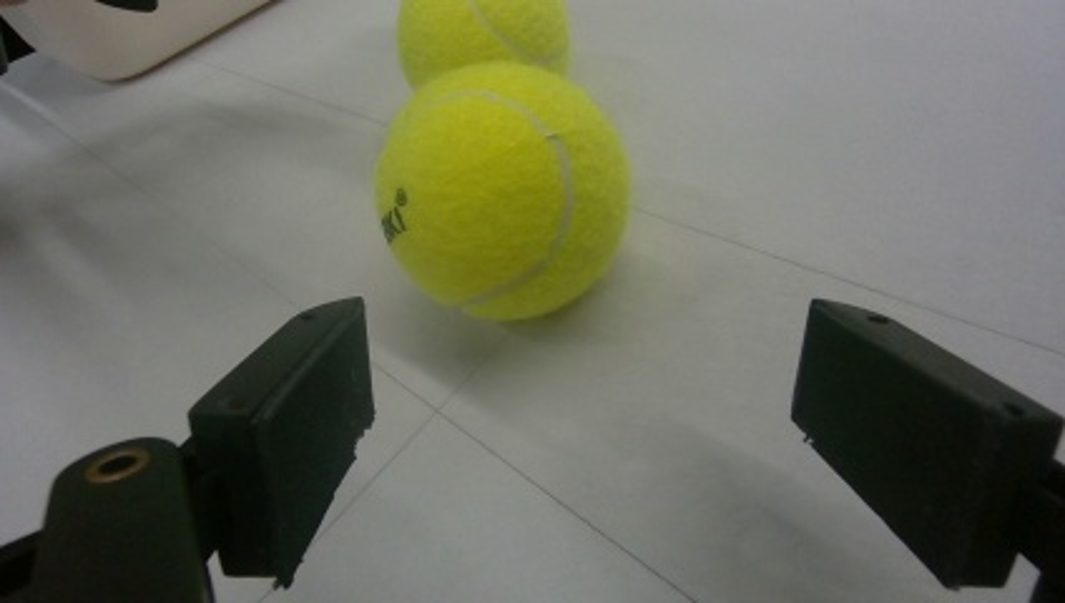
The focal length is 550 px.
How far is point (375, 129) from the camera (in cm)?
25.5
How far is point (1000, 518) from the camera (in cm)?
6.2
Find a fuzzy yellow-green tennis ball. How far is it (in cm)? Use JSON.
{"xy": [501, 167], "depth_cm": 11.6}
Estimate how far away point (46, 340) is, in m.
0.203
